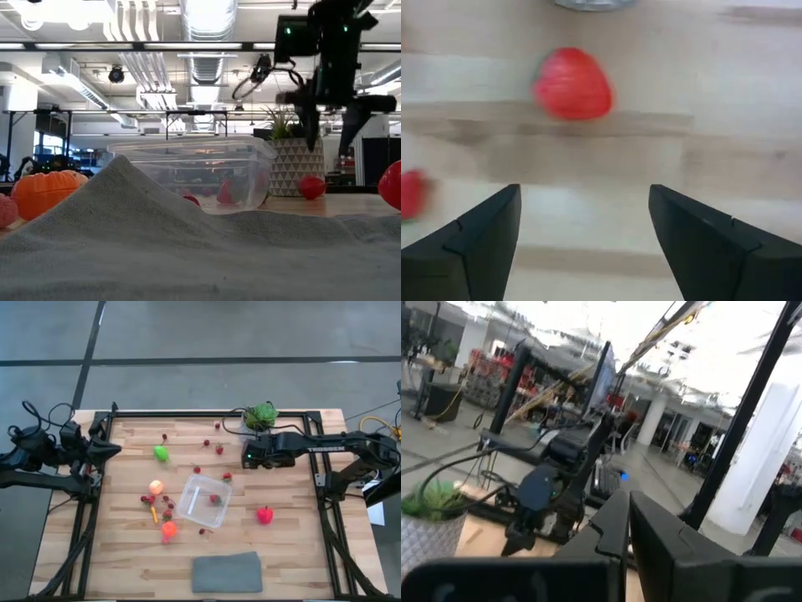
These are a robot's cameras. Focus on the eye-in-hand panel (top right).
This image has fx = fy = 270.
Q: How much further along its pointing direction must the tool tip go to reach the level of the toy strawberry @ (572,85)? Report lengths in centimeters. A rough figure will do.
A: The toy strawberry @ (572,85): 6 centimeters.
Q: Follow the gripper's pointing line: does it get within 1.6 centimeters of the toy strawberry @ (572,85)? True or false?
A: False
